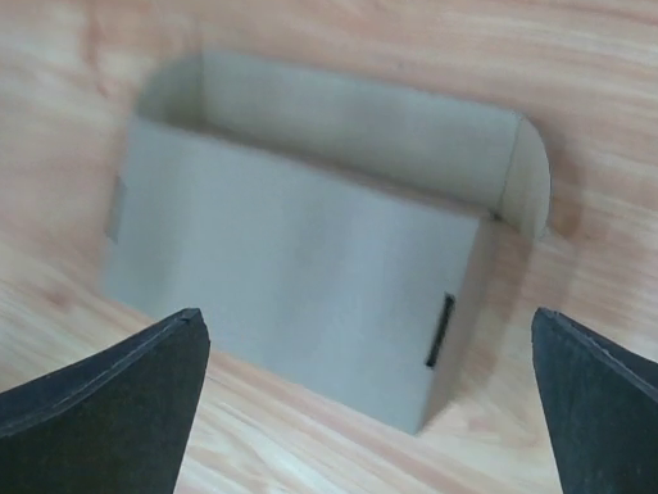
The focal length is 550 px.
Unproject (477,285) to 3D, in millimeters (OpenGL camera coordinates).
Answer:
(64, -17, -231)

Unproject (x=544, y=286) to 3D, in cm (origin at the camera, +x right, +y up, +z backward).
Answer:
(9.7, -1.8, -24.0)

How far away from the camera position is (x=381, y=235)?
22.1 cm

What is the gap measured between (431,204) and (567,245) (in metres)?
0.07

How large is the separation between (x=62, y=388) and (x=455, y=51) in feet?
0.74

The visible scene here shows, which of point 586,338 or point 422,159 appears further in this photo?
point 422,159

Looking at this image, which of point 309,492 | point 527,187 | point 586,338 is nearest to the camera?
point 586,338

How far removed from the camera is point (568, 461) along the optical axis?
0.12 meters

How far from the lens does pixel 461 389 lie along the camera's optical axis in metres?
0.26

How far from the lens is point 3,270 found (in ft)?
1.32

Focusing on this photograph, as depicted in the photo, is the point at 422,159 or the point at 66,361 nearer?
the point at 422,159

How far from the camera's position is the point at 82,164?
1.205ft

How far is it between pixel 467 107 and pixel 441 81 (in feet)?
0.06

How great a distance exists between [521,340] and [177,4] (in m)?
0.27

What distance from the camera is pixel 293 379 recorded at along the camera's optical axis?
9.41 inches

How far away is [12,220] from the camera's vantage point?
1.306 feet

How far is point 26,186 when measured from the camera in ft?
1.28

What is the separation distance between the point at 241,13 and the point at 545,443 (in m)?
0.27

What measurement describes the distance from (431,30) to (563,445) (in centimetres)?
20.7

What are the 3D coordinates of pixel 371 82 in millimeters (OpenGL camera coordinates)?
(22, 82, -277)

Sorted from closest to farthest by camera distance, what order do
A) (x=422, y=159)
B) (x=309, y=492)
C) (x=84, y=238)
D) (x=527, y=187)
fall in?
(x=527, y=187), (x=422, y=159), (x=309, y=492), (x=84, y=238)

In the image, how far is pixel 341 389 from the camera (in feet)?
0.75
